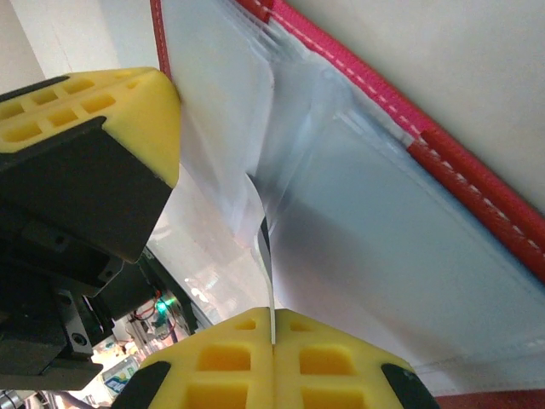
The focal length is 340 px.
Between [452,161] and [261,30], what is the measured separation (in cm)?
5.8

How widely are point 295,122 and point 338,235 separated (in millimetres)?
36

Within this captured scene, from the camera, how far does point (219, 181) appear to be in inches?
5.92

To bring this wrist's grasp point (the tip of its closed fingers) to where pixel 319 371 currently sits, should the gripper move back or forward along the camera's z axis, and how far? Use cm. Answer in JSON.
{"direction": "back", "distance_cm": 2.1}

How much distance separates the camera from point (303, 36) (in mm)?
79

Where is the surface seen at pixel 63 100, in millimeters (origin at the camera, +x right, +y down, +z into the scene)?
(-69, -35, 111)

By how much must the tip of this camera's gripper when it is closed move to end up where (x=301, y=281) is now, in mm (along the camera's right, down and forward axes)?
(11, -3, 40)

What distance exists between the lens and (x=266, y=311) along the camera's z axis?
8.6 cm

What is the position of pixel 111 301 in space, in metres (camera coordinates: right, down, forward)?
(-0.177, 0.107, 0.369)

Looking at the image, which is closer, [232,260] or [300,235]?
[300,235]

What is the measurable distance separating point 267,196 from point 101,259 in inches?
2.69

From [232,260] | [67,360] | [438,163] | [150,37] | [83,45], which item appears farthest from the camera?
[83,45]

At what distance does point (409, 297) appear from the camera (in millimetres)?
90

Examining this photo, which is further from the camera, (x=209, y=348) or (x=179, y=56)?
(x=179, y=56)

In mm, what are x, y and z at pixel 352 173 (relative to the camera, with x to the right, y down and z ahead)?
(21, -8, 86)

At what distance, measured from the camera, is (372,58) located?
0.228 ft

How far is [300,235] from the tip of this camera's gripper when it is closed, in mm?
35

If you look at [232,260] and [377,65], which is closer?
[377,65]

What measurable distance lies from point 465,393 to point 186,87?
0.133 m

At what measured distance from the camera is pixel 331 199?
97mm

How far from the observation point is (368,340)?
0.115 m

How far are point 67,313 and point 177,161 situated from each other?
2.49 inches

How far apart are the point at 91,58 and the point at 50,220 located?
0.615 ft

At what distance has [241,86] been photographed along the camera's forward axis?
0.099 metres

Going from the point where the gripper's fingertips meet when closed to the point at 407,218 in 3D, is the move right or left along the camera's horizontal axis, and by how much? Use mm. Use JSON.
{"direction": "right", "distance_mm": 31}

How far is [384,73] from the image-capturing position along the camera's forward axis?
69 mm

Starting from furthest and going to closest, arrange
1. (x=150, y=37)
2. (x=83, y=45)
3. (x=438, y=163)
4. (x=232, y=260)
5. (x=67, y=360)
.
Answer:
(x=83, y=45) → (x=232, y=260) → (x=150, y=37) → (x=67, y=360) → (x=438, y=163)
